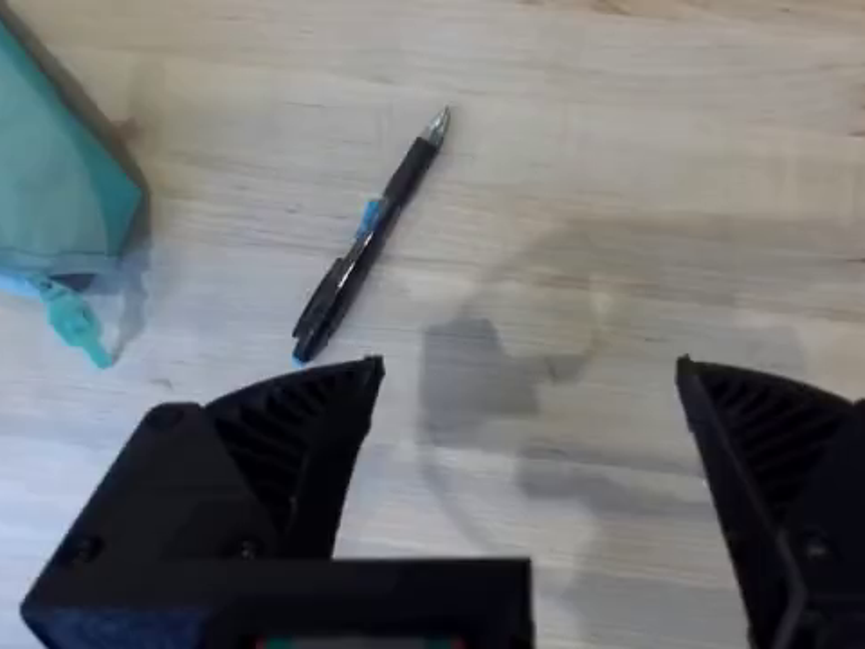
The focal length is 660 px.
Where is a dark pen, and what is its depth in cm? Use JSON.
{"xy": [337, 291], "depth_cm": 33.0}
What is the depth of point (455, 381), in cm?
33.9
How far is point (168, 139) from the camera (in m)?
0.335
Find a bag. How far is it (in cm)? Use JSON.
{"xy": [40, 197], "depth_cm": 28.3}
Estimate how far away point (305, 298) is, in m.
0.338
